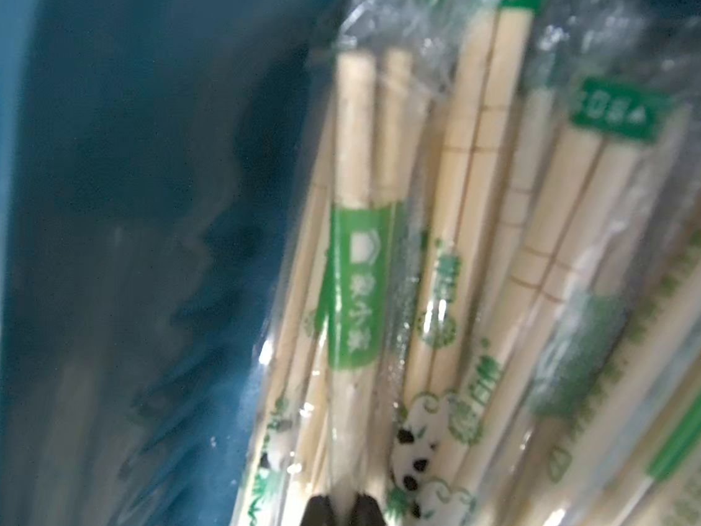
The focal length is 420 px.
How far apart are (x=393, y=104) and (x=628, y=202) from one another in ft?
0.138

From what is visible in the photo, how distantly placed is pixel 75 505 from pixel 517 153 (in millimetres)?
96

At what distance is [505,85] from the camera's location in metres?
0.070

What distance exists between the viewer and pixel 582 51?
7.2 centimetres

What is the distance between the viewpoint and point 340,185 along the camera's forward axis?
73 mm

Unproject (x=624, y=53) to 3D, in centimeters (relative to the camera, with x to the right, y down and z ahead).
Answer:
(4.5, -3.2, 7.1)

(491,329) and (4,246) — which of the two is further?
(491,329)

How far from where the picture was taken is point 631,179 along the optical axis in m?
0.070

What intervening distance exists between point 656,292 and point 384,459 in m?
0.062

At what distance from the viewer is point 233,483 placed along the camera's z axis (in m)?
0.119

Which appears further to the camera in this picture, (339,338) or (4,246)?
(339,338)

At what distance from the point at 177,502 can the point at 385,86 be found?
114 mm

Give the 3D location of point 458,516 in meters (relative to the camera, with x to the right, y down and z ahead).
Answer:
(0.023, 0.050, 0.088)

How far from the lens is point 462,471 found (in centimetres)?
8.7

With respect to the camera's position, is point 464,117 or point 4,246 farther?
point 464,117

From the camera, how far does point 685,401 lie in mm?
77

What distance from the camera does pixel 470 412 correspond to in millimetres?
85
